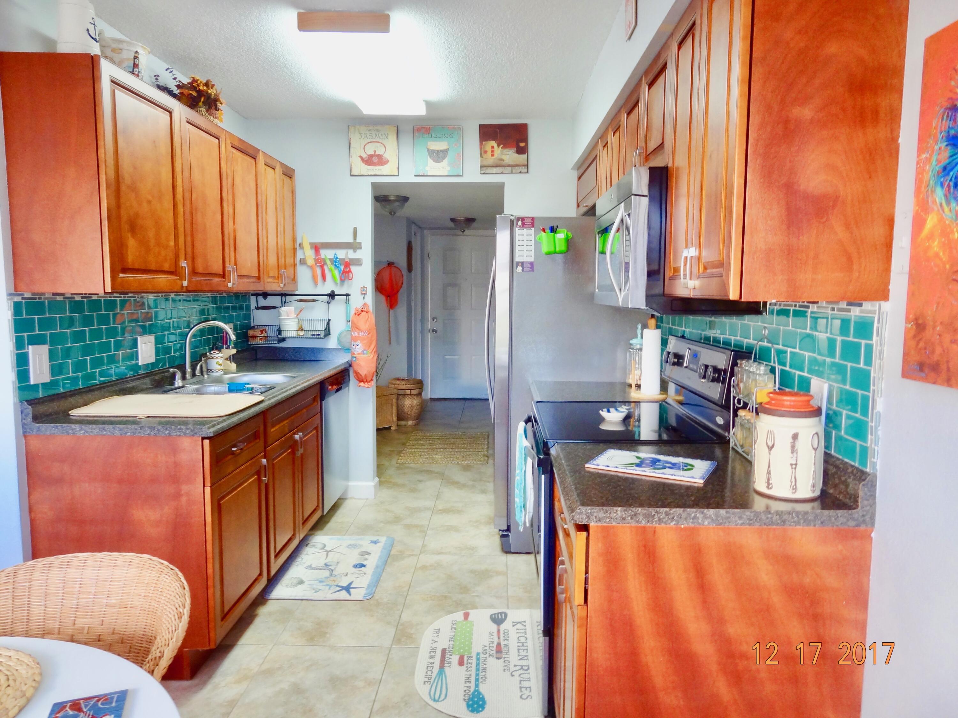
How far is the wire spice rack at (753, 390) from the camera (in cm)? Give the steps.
Opposite edges: (767, 330), (730, 440)
Physical size ≈ 32.0 cm
Size in the image = √((767 - 730)² + (440 - 330)²) = 116 px
Focal length ≈ 620 px
Distance = focal length · physical size / size in the image = 620 · 32.0 / 116 = 171.0 cm
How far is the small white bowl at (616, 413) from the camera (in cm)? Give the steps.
Opposite edges: (600, 413), (628, 410)
Physical size ≈ 9.8 cm
Size in the image = √((628 - 600)² + (413 - 410)²) = 28 px
Distance = focal length · physical size / size in the image = 620 · 9.8 / 28 = 217.0 cm
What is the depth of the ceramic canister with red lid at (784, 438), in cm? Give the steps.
Opposite edges: (790, 390), (787, 499)
Physical size ≈ 23.1 cm
Size in the image = √((790 - 787)² + (499 - 390)²) = 109 px
Distance = focal length · physical size / size in the image = 620 · 23.1 / 109 = 131.4 cm
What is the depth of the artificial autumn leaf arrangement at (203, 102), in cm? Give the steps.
Opposite edges: (176, 85), (223, 113)
Physical size ≈ 23.1 cm
Size in the image = √((223 - 176)² + (113 - 85)²) = 55 px
Distance = focal length · physical size / size in the image = 620 · 23.1 / 55 = 260.4 cm
